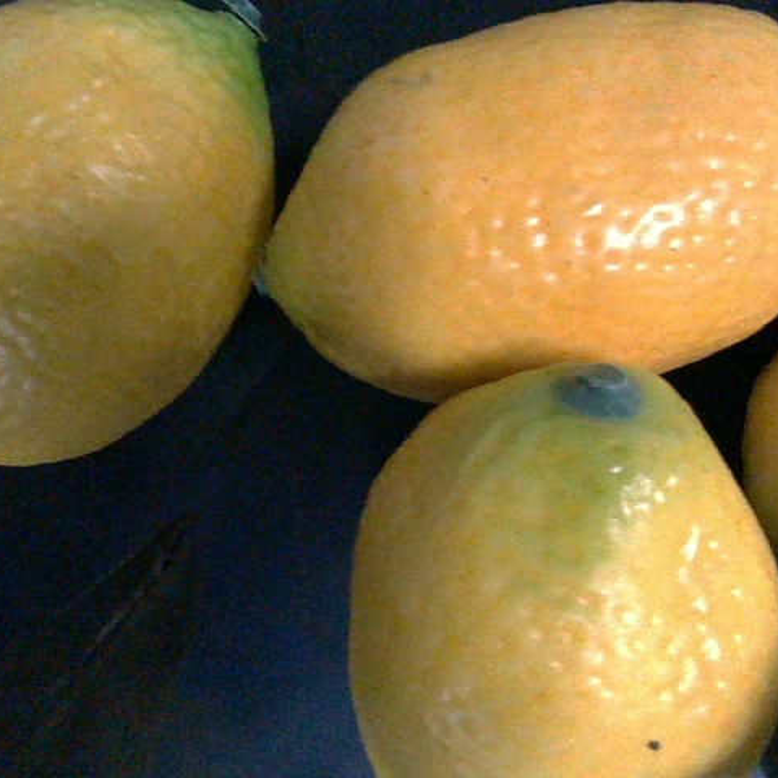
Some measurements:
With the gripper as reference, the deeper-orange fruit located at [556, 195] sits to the right.
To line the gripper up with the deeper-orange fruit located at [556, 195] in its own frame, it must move five centimetres up.
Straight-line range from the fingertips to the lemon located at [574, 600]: four centimetres.
